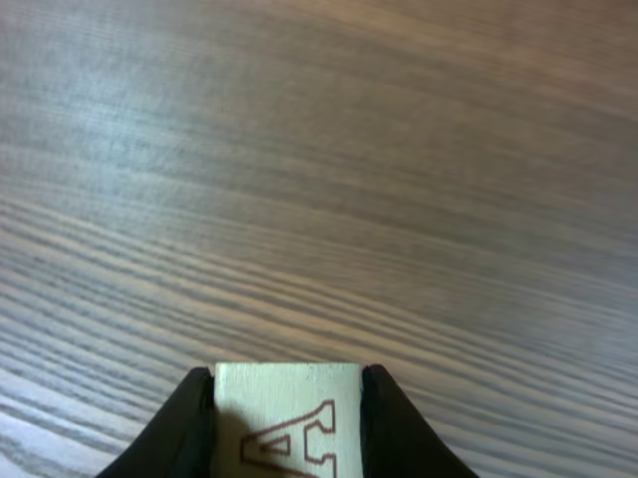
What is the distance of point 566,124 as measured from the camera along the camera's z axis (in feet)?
0.698

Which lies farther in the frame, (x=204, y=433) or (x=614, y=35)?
(x=614, y=35)

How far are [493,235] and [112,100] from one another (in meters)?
0.190

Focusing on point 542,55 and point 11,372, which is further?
point 542,55

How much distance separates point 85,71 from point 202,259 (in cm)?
10.3

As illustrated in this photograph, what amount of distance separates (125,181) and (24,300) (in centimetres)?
7.3

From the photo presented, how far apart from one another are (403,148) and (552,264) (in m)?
0.090

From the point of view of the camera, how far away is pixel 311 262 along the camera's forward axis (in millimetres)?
202

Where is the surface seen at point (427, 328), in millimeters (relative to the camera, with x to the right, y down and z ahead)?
(50, 42, 206)

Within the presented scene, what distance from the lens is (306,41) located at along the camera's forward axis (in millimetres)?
202

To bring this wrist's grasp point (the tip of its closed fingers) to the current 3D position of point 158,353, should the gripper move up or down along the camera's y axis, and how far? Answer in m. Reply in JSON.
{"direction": "down", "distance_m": 0.019}

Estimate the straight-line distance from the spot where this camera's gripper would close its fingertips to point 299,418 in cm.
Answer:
1.2

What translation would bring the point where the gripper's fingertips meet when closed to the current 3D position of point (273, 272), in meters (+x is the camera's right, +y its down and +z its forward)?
(-0.014, -0.018, 0.105)

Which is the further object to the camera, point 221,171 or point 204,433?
point 221,171

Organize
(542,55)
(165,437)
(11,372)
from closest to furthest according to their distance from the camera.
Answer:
(165,437) → (11,372) → (542,55)

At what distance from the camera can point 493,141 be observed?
0.210m

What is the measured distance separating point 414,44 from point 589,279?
0.140 m

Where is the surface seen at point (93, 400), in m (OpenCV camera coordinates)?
(-0.105, 0.075, 0.193)

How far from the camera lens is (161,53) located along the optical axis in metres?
0.196

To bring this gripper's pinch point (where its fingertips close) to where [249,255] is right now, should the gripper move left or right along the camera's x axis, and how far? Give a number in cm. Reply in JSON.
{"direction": "left", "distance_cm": 2.5}

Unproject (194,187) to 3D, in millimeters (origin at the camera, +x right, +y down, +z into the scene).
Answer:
(-58, -24, 197)

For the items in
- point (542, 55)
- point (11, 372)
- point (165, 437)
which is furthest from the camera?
point (542, 55)

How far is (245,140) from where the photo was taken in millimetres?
199

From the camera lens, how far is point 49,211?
0.627 ft

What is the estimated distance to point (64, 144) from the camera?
192 millimetres

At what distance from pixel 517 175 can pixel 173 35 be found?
175mm

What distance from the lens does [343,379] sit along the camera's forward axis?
85mm
